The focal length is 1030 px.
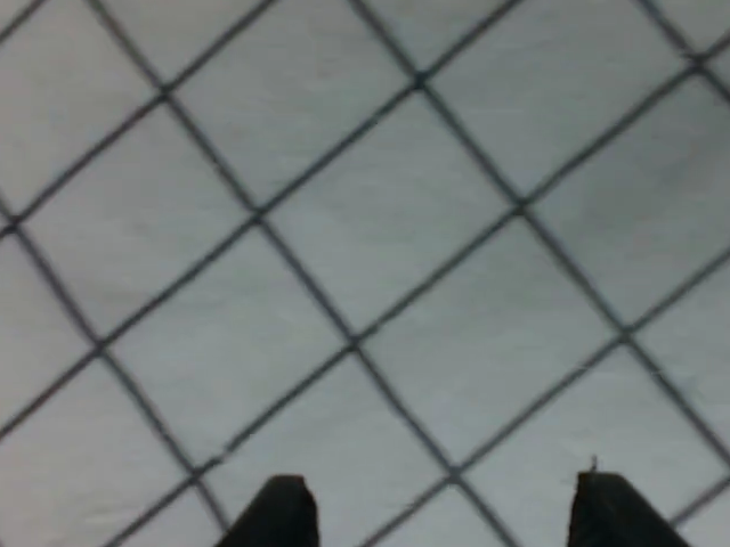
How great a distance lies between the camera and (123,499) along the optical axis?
246mm

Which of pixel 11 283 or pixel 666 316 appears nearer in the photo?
pixel 666 316

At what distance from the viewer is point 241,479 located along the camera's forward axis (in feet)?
0.79

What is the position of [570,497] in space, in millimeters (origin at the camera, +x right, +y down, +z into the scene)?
(45, 49, 222)

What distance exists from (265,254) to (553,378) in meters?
0.07

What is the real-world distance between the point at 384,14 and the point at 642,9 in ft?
0.19

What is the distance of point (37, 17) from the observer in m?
0.26

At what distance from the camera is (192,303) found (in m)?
0.24

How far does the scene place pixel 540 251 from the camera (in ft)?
0.75

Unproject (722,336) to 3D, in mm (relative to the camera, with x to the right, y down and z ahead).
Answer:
(77, 14, 217)

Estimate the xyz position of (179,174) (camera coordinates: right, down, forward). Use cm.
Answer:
(-4.4, -2.3, 24.8)

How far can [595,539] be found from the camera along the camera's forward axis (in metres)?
0.10

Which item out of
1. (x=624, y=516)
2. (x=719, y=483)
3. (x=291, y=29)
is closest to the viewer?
(x=624, y=516)

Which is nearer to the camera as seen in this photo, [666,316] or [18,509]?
[666,316]

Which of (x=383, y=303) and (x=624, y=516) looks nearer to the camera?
(x=624, y=516)

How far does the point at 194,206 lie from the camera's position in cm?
24.7

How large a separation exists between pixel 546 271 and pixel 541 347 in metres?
0.02

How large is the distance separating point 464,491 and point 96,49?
13.8 cm

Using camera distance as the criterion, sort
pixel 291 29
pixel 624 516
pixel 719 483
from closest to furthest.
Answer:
pixel 624 516
pixel 719 483
pixel 291 29

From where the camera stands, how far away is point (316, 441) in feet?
0.78

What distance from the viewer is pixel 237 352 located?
0.793 feet

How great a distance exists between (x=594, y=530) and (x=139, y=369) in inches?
6.54

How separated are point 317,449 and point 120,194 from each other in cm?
7.8
